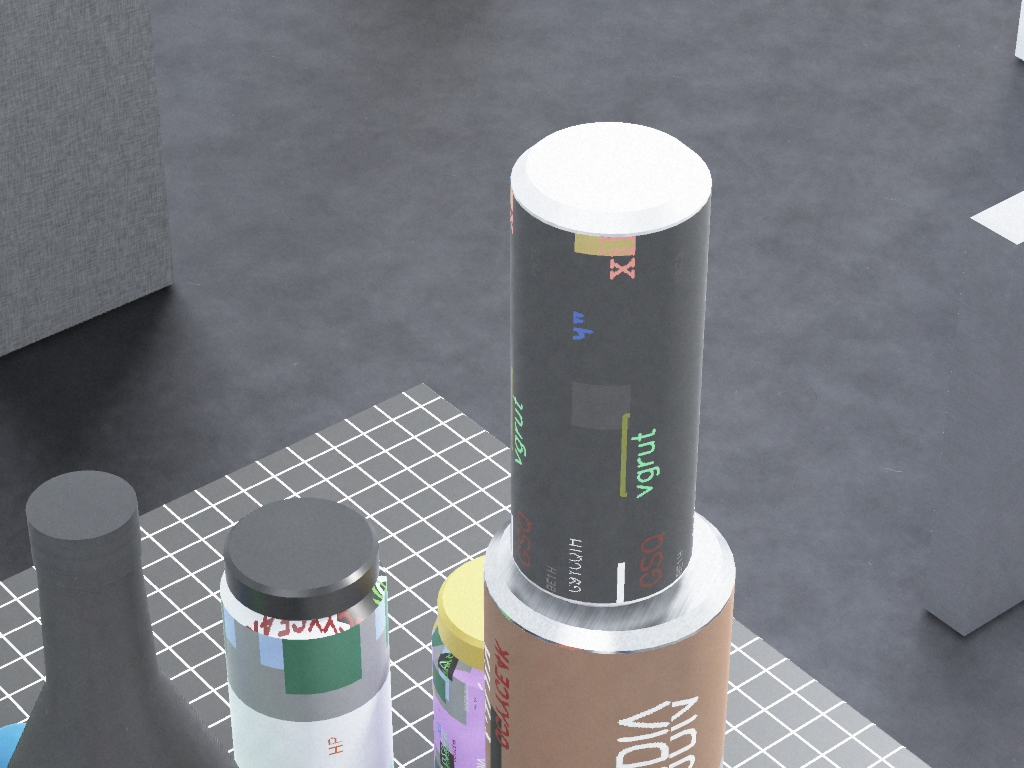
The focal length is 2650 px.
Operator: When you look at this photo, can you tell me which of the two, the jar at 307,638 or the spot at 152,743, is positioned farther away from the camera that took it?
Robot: The jar at 307,638.
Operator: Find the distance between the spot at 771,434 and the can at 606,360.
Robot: Approx. 199.5 centimetres.
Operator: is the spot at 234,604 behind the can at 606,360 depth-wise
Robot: Yes.
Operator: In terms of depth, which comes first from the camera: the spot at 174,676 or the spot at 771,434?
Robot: The spot at 174,676.
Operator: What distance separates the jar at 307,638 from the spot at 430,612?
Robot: Approx. 17.8 centimetres.
